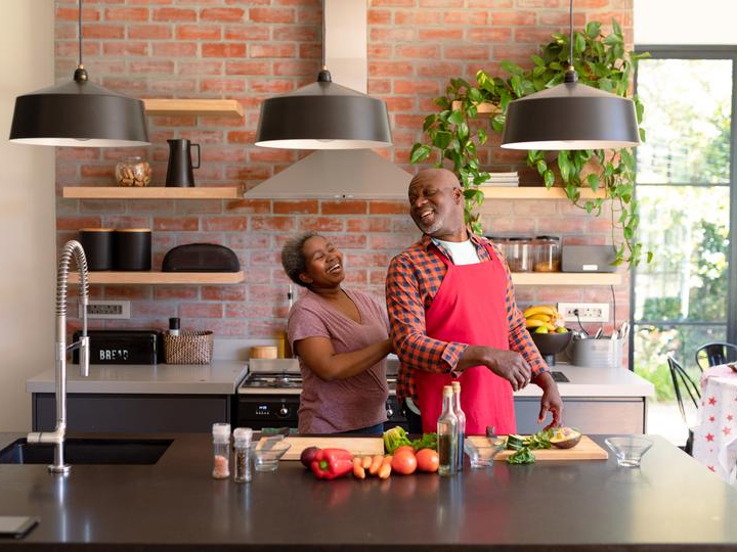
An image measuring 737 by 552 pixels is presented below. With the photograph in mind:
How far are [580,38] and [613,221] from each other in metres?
0.90

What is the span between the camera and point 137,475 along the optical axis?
8.21 feet

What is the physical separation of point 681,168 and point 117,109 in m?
4.14

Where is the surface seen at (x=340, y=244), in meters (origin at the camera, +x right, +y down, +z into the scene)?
(-0.14, -0.15, 4.76)

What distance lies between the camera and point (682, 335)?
5.87 m

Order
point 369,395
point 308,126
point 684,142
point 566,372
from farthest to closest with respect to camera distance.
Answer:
point 684,142 → point 566,372 → point 369,395 → point 308,126

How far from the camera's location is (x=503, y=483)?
242 centimetres

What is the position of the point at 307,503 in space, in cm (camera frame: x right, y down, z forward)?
(-14, 53, 224)

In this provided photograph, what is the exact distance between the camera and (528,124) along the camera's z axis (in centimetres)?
259

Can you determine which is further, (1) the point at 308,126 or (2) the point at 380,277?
(2) the point at 380,277

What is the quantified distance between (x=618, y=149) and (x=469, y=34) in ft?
2.99

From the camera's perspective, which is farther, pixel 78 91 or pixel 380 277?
pixel 380 277

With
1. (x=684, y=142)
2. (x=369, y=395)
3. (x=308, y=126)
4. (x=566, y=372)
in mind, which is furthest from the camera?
(x=684, y=142)

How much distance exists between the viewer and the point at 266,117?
244 centimetres

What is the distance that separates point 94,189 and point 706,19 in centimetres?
352

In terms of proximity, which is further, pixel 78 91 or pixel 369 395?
pixel 369 395

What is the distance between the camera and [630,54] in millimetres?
4550

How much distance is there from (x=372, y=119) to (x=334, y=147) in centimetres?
33

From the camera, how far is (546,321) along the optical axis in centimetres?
453

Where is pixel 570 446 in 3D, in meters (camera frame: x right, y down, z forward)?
(0.56, 0.47, 2.69)

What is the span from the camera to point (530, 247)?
4623 millimetres

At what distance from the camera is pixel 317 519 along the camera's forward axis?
2.12 metres

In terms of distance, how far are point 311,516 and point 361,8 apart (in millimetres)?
2975
